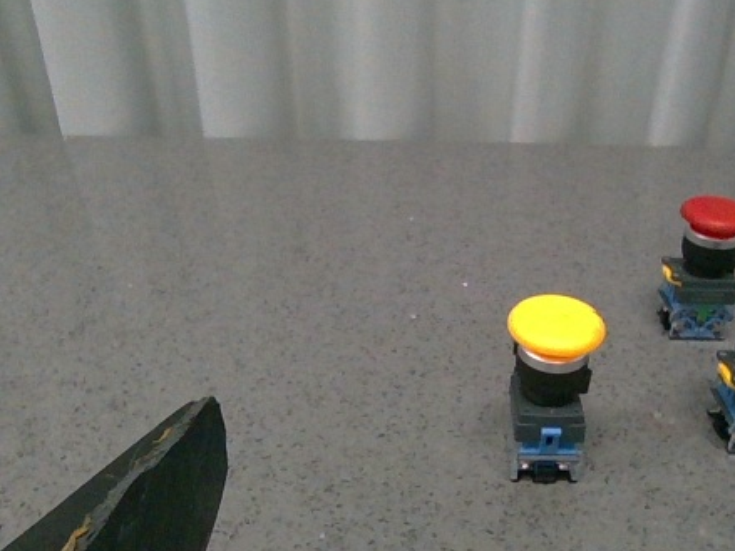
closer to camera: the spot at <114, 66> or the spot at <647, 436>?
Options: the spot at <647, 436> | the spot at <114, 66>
the spot at <647, 436>
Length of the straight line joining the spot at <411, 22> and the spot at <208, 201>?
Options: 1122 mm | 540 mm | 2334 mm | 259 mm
259 mm
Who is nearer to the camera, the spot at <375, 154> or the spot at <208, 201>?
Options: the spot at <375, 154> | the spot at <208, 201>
the spot at <208, 201>
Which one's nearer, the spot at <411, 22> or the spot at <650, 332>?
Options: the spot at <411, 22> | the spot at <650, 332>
the spot at <650, 332>
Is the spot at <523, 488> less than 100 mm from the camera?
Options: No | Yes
No
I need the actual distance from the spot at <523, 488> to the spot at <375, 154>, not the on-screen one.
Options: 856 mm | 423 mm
423 mm
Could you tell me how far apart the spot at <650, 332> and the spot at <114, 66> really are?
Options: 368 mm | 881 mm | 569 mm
569 mm
